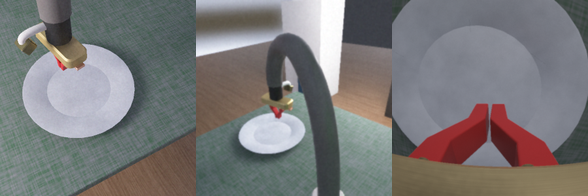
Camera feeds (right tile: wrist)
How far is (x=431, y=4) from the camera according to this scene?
0.135 meters

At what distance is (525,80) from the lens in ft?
0.553

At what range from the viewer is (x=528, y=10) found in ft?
0.427

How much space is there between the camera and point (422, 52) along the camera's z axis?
0.542 ft

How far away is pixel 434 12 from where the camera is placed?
0.139 metres

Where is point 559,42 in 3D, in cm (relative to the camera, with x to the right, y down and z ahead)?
(6.9, -5.7, 13.9)

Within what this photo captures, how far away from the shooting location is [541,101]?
0.579 feet

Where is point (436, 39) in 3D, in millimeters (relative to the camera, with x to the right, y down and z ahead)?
(-61, -65, 159)

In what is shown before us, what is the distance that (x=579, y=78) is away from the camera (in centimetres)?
15.0

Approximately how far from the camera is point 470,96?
0.603ft

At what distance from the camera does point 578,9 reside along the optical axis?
0.427 ft

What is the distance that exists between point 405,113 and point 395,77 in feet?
0.172

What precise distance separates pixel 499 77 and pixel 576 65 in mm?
86

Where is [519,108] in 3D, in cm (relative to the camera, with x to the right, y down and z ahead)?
(3.6, 1.3, 18.4)
